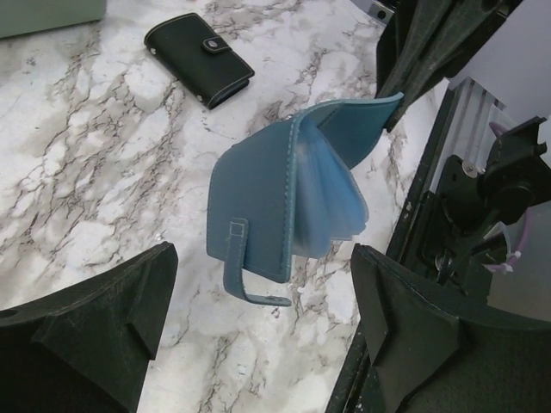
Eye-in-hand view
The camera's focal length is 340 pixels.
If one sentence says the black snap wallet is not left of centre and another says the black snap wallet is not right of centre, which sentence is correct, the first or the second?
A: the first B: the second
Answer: B: the second
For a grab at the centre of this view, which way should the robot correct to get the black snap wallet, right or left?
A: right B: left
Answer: B: left
